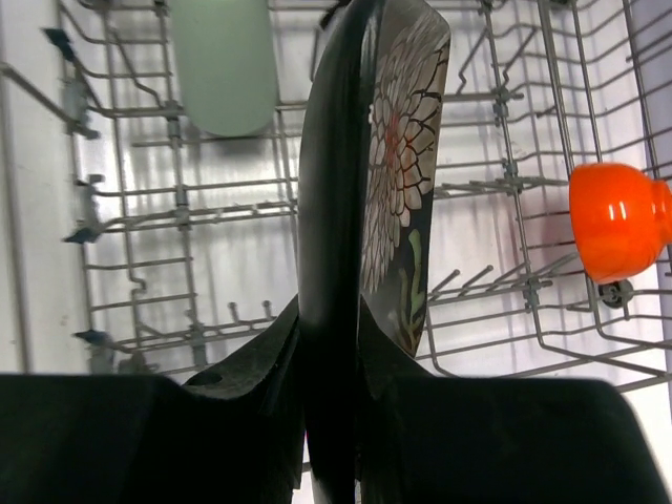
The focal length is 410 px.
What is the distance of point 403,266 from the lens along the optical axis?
0.194 m

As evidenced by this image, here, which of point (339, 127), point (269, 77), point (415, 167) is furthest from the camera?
point (269, 77)

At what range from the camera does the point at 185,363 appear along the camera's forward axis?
1.184 ft

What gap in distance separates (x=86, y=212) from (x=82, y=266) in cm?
8.2

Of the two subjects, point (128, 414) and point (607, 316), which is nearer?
point (128, 414)

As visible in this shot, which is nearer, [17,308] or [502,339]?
[17,308]

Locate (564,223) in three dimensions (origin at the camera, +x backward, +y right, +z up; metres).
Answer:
(-0.419, 0.225, 0.028)

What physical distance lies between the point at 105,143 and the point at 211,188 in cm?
10.0

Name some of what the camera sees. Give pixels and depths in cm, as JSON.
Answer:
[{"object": "black square flowered plate", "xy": [404, 158], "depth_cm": 18.2}]

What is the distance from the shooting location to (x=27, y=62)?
0.349m

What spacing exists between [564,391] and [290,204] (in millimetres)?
352

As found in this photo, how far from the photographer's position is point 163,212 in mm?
351

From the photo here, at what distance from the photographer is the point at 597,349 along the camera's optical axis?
0.450 metres

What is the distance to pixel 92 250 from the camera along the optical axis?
1.154ft

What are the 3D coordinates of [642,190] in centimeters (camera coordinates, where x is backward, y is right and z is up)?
(-33.2, 24.2, 4.8)

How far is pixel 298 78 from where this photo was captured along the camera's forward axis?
385mm

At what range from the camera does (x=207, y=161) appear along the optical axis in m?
0.366

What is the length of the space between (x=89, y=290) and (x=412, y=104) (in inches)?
12.53
